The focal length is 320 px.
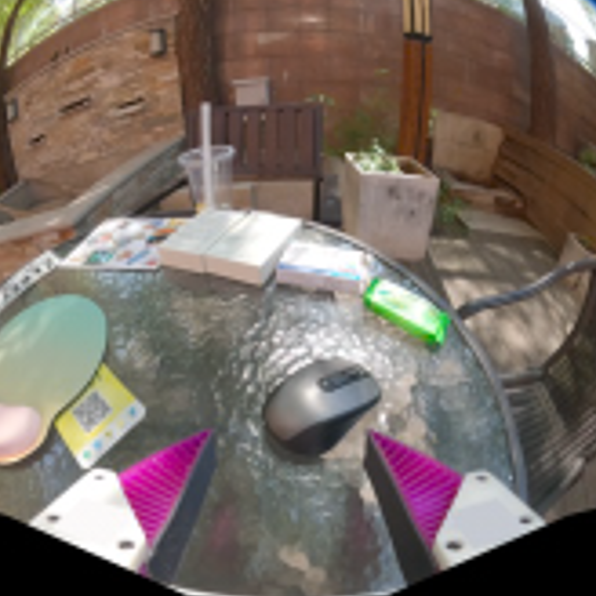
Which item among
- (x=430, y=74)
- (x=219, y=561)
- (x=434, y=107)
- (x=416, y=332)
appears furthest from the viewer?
(x=434, y=107)

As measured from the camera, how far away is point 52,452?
188mm

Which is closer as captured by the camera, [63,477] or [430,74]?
[63,477]

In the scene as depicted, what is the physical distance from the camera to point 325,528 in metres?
0.17

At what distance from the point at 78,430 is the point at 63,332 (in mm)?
142

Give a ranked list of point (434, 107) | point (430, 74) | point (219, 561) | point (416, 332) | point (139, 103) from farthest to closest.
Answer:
point (434, 107) > point (139, 103) > point (430, 74) > point (416, 332) > point (219, 561)

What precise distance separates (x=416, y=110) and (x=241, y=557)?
218.1 centimetres

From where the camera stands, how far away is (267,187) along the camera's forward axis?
206.1cm

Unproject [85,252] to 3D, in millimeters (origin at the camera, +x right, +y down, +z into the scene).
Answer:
(-351, -82, 439)

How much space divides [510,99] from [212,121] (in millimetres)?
3428

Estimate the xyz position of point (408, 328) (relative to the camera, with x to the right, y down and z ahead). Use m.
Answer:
(0.110, 0.029, 0.302)

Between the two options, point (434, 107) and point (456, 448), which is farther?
point (434, 107)

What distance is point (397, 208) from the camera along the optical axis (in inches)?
61.02

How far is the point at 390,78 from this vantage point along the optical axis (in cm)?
248.7

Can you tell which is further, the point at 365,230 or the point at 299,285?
the point at 365,230

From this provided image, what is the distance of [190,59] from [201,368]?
302.2cm

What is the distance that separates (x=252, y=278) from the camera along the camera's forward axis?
35.8 cm

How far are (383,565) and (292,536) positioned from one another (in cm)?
6.5

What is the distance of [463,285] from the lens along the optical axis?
1605 millimetres

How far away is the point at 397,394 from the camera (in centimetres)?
25.2

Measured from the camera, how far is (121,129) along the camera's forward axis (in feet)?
8.42

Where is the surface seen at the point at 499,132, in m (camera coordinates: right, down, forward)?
(2.167, -1.813, 2.521)

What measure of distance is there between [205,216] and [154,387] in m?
0.27
